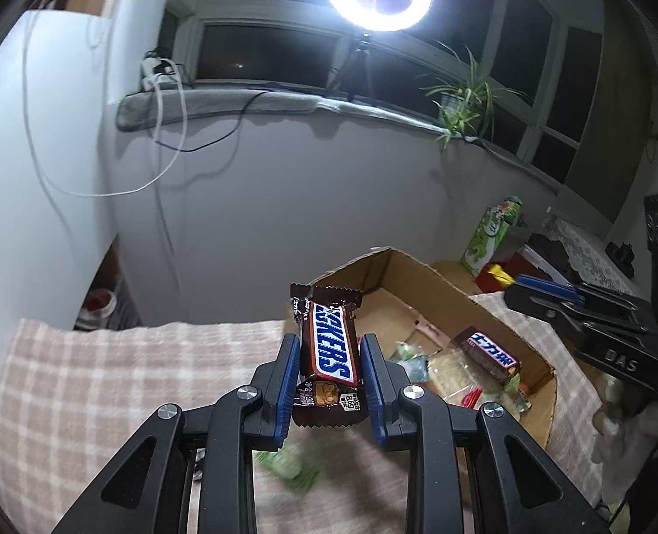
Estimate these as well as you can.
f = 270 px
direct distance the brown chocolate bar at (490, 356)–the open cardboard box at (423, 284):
11.9 cm
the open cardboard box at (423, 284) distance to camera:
29.8 cm
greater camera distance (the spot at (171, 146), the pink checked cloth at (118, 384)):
The spot at (171, 146)
